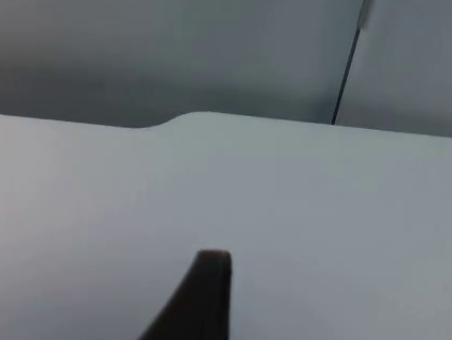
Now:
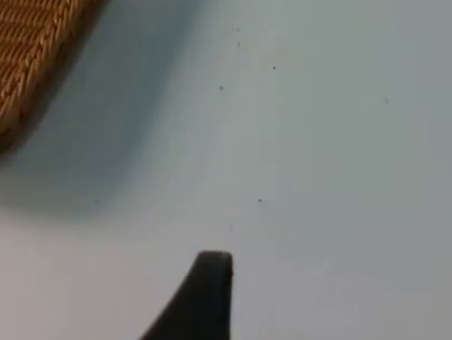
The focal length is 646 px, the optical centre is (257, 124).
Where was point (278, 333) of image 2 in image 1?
out of view
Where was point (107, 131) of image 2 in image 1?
out of view
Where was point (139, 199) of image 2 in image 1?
out of view
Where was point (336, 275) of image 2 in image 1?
out of view
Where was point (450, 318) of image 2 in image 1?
out of view
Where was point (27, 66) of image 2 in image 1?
out of view
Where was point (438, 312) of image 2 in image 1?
out of view
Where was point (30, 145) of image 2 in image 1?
out of view
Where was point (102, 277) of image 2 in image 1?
out of view
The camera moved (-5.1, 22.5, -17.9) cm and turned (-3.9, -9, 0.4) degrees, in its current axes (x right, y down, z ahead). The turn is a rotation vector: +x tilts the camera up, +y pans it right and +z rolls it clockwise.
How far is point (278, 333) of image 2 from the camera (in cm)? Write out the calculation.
Match in image 1: out of view, so can't triangulate
Estimated depth ≈ 39.4 cm
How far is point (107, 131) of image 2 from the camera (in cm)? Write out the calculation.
Match in image 1: out of view, so can't triangulate
Estimated depth ≈ 50.6 cm
